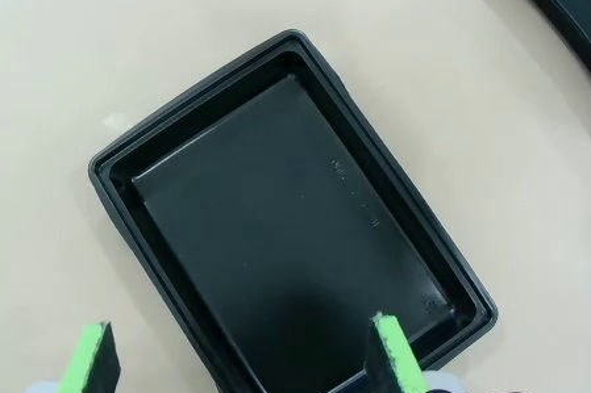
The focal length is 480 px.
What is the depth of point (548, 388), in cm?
22.4
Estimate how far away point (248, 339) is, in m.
0.249
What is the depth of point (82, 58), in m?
0.295
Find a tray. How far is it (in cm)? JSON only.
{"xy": [278, 229], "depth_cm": 25.8}
